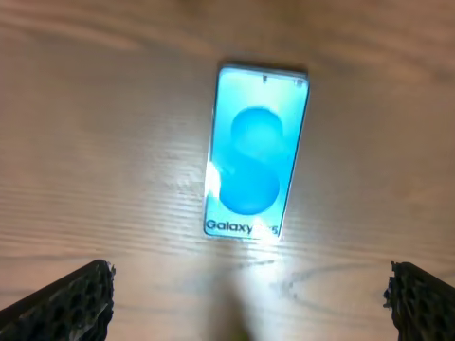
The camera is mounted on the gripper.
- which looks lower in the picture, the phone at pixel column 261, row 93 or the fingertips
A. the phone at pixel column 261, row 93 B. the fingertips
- B. the fingertips
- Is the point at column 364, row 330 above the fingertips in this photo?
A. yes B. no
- B. no
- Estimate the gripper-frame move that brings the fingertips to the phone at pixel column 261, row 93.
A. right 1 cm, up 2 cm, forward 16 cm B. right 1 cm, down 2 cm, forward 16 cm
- A. right 1 cm, up 2 cm, forward 16 cm
